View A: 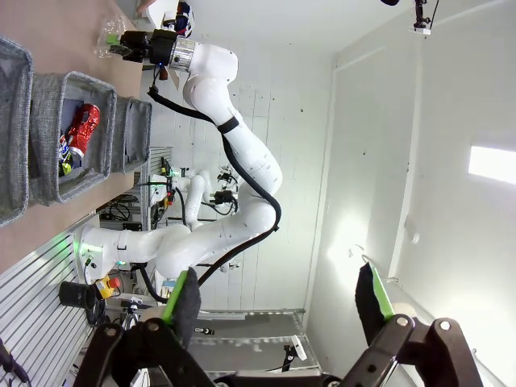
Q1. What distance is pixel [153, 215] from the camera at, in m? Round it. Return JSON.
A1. {"answer_m": 2.1}

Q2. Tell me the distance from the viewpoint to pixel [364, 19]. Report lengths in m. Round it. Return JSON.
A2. {"answer_m": 2.5}

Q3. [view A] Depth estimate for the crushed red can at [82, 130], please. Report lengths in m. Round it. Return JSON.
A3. {"answer_m": 0.5}

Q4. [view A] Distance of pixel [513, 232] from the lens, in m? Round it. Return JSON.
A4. {"answer_m": 1.2}

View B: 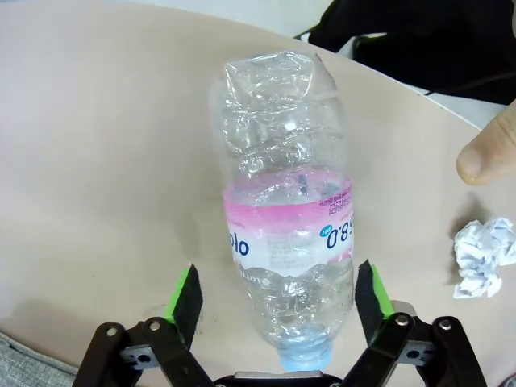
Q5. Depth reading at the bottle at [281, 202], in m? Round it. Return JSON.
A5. {"answer_m": 0.1}

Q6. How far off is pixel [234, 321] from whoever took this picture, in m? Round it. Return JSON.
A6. {"answer_m": 0.2}

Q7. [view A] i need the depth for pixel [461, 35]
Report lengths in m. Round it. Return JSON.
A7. {"answer_m": 1.5}

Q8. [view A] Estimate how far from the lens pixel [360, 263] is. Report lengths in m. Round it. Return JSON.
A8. {"answer_m": 2.9}

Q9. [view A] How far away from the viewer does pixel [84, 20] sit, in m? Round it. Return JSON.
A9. {"answer_m": 0.5}

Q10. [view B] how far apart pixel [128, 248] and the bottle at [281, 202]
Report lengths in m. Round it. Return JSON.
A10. {"answer_m": 0.1}

